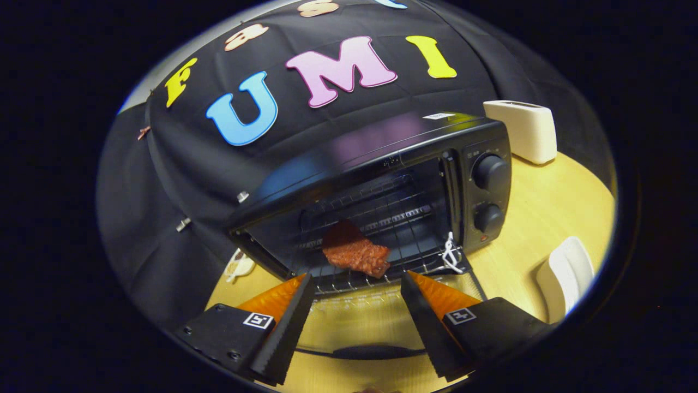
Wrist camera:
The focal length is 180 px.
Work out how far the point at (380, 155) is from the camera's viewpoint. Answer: Estimated at 4.9 in.
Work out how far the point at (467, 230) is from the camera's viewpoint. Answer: Estimated at 6.6 in.
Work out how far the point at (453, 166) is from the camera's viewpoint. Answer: Estimated at 5.0 in.
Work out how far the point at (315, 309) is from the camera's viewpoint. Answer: Estimated at 9.3 in.
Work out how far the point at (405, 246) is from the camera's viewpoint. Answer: Estimated at 9.1 in.
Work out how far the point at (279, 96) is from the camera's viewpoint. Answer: Estimated at 20.5 in.
